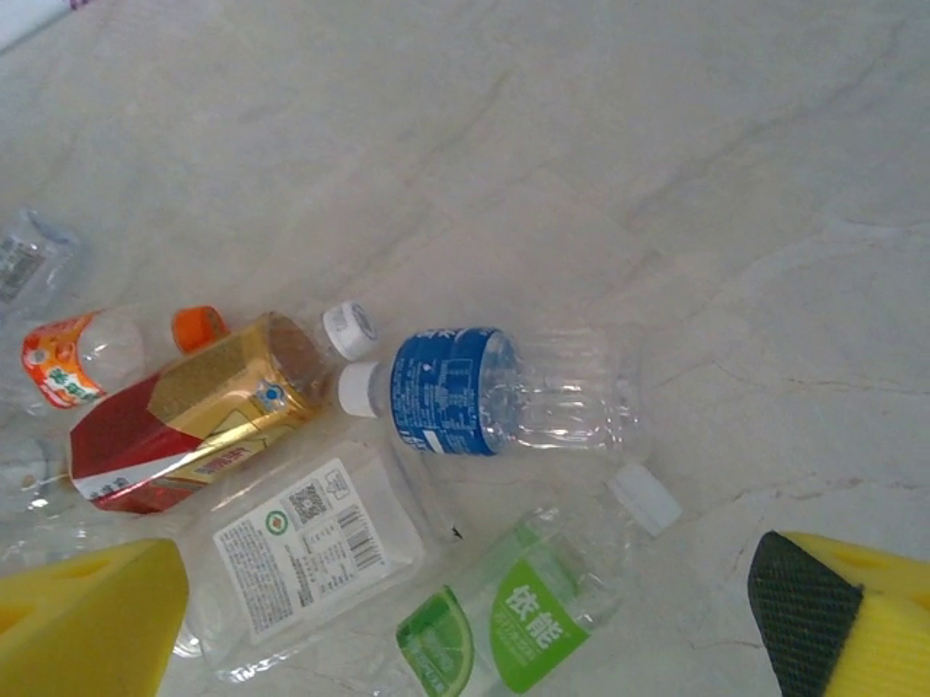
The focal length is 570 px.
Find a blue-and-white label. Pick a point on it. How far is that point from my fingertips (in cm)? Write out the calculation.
Where the fingertips would meet: at (467, 565), depth ≈ 9.3 cm
Blue-and-white label: at (438, 363), depth ≈ 27.0 cm
Forward = object depth − fingertip depth = 27.0 − 9.3 = 17.7 cm
Right of the fingertips ≈ -1.1 cm
Down from the fingertips ≈ -2.9 cm
Distance = √(forward² + right² + down²) = √(17.7² + (-1.1)² + (-2.9)²) = 18.0 cm
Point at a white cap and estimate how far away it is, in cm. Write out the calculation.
Location: (637, 490)
Edges: (621, 471), (670, 524)
Size in pixels = √((670 − 621)² + (524 − 471)²) = 72 px
Actual size ≈ 3.1 cm
Depth = focal length × actual size / size in pixels = 570 × 3.1 / 72 = 24.5 cm
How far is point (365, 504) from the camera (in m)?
0.276
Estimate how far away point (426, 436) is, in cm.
27.5
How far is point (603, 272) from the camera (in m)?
0.316
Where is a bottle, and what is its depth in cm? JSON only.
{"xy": [547, 584], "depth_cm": 24.3}
